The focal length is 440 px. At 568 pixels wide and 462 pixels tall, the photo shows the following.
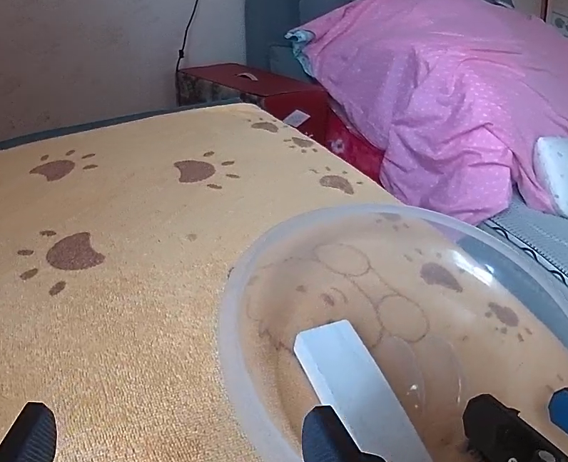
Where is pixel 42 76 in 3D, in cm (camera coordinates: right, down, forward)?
(-81.0, -58.0, 132.2)

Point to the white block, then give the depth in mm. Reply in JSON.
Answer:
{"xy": [360, 389], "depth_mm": 191}

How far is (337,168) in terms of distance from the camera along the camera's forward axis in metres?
0.414

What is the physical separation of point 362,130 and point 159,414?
1.288 meters

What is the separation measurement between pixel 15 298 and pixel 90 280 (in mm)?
49

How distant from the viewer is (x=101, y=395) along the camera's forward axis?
18.3cm

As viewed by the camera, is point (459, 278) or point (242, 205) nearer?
point (459, 278)

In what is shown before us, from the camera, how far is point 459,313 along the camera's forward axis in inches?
10.57

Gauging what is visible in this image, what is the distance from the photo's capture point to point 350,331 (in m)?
0.219

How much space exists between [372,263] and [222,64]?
153.7cm

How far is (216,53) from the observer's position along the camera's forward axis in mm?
1671

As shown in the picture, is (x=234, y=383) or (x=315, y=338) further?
(x=315, y=338)

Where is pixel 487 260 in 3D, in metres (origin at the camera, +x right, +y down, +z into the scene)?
(0.147, 0.016, 0.292)

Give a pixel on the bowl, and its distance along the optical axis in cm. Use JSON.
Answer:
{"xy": [239, 310], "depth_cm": 19.8}

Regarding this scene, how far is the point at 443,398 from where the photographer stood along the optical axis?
21.0 cm

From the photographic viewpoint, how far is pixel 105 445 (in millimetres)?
162

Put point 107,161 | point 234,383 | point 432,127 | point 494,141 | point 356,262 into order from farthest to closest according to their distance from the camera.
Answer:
point 432,127 > point 494,141 > point 107,161 > point 356,262 > point 234,383

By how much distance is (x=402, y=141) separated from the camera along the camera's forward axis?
1217 mm

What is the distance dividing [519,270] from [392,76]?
3.583 feet
